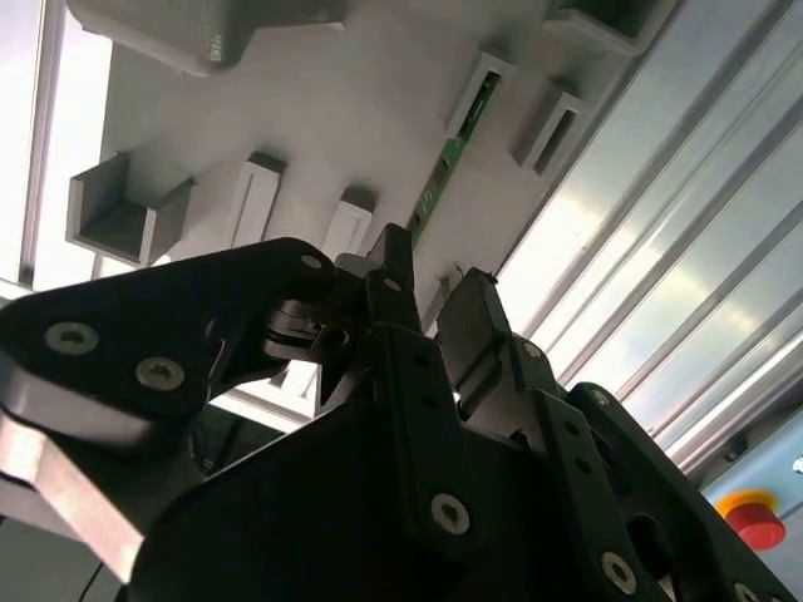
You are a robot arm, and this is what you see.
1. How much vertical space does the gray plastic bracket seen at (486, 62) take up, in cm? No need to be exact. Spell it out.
Three centimetres.
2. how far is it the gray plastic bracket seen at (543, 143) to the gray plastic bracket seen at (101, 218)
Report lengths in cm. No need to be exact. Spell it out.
Twenty-one centimetres.
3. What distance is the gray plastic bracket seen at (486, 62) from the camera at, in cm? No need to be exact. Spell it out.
Nineteen centimetres.
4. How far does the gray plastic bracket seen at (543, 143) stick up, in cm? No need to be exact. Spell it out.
Three centimetres.
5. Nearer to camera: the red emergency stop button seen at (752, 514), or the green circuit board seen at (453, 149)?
The green circuit board.
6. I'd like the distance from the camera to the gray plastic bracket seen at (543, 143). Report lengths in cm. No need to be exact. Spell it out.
Twenty-one centimetres.
